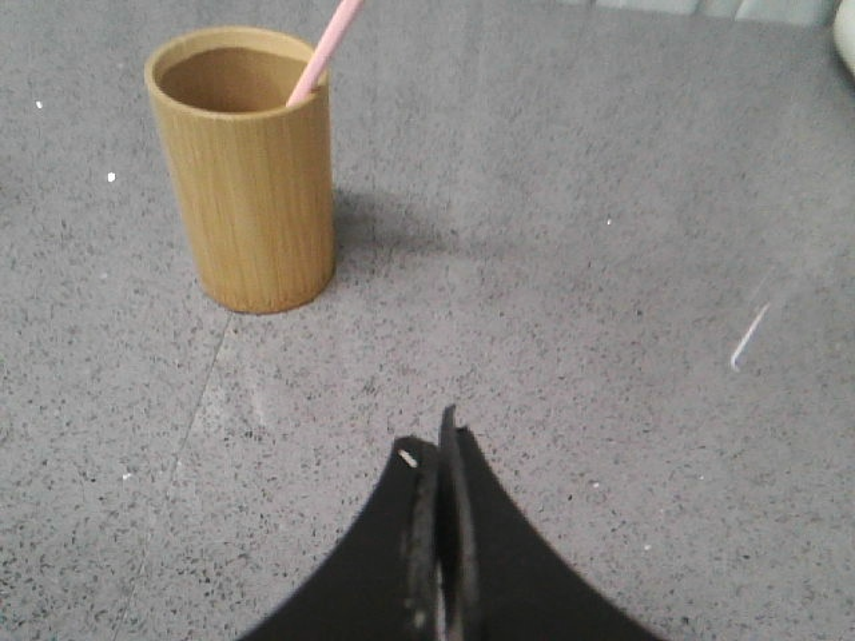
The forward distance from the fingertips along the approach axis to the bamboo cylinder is 200 mm.
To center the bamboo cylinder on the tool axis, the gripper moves 83 mm left and 30 mm up.
